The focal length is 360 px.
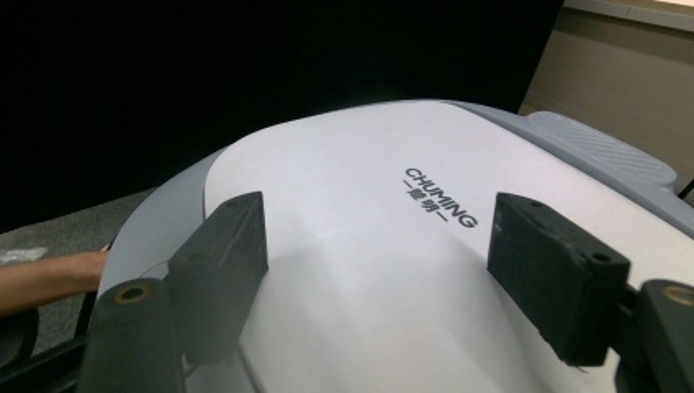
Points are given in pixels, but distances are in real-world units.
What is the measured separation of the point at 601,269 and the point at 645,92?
5.619ft

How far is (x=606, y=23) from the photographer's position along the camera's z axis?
1.364 meters

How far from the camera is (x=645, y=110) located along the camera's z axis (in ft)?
4.425

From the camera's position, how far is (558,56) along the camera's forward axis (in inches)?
60.93

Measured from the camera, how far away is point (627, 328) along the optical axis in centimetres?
6.4

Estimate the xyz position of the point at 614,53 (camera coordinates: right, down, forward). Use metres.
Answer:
(1.043, -0.555, 1.372)

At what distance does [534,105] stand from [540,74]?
0.485 feet

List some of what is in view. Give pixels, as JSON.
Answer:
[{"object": "white lid", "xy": [367, 246]}, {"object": "printed brand name", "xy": [439, 198]}]

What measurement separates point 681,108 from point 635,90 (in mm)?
156

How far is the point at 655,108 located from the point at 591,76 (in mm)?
263

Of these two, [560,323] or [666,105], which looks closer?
[560,323]

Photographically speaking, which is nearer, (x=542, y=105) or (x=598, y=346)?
(x=598, y=346)

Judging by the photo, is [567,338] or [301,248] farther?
[301,248]

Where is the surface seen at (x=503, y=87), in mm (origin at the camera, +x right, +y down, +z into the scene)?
(627, -434, 1417)

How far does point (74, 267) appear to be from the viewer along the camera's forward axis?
353 mm

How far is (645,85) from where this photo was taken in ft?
4.341

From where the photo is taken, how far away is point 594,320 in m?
0.068

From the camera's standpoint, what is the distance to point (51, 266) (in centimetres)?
35.1
